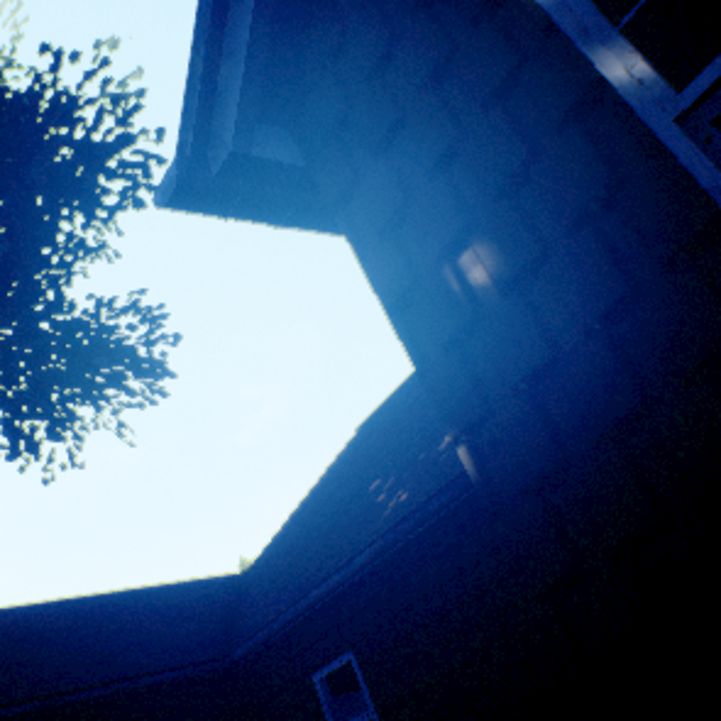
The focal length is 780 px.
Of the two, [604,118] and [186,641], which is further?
[186,641]

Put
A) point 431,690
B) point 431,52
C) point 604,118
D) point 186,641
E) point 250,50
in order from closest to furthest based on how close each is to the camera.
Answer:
1. point 604,118
2. point 431,52
3. point 250,50
4. point 431,690
5. point 186,641

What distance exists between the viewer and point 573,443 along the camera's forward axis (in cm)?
256

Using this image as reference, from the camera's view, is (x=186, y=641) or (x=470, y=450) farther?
(x=186, y=641)

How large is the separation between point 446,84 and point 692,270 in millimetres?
1186

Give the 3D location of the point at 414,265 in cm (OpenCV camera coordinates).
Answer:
(19, -37, 307)

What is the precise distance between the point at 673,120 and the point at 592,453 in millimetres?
987

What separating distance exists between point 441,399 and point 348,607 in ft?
27.7

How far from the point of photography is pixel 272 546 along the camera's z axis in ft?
53.7

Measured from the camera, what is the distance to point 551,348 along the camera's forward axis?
2622 mm

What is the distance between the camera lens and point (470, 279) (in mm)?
2867

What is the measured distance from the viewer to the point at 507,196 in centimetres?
276

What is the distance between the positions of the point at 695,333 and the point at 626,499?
52cm

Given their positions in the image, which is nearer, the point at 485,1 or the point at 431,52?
the point at 485,1

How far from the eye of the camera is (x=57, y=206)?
17157 millimetres

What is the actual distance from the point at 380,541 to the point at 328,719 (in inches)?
123

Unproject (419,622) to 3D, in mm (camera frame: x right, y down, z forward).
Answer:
(657, 3171, 9799)

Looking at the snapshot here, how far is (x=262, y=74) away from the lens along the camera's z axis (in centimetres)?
331

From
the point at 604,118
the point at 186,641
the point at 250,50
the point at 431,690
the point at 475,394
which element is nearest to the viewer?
the point at 604,118

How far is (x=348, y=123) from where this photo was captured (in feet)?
11.1

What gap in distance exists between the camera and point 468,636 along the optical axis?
30.4ft

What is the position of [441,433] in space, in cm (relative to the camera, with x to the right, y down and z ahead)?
(105, 100, 1112)

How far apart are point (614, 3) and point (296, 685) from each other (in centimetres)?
983
